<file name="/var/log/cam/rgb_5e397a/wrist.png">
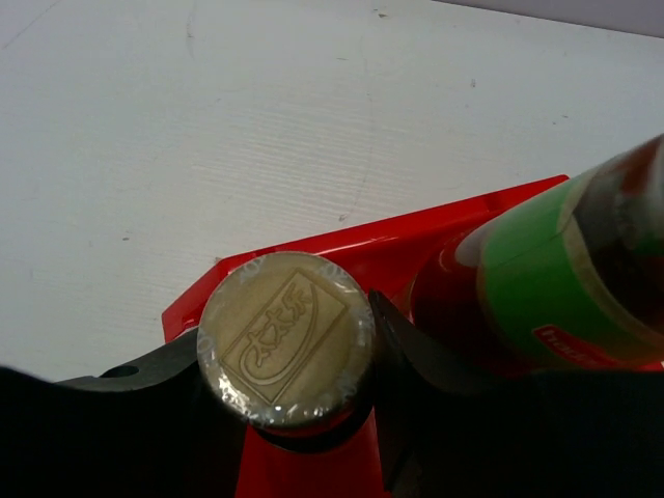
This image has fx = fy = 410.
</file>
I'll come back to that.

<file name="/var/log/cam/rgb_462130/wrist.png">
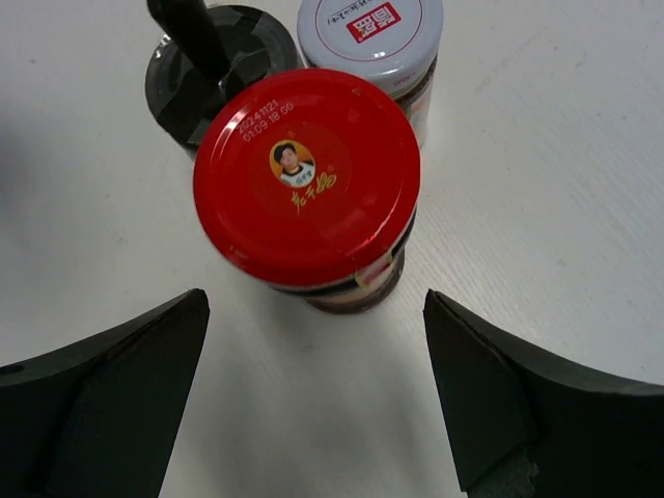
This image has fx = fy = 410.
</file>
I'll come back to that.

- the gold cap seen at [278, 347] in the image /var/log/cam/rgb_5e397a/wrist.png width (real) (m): 0.036
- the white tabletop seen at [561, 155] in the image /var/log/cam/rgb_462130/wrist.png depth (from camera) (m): 0.239
